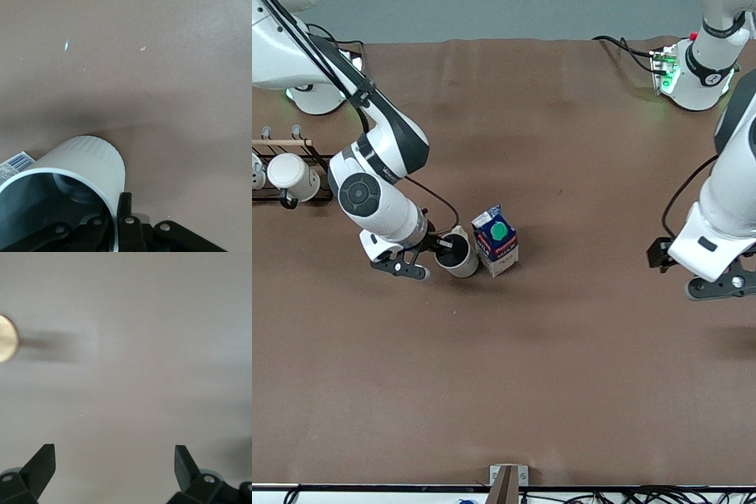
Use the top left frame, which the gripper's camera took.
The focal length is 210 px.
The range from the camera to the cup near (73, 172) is 0.127m.
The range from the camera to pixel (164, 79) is 0.185m.
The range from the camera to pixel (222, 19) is 0.163m.
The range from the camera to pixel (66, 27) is 0.188m.
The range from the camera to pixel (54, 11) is 0.186m.
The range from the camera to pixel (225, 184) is 0.201m.
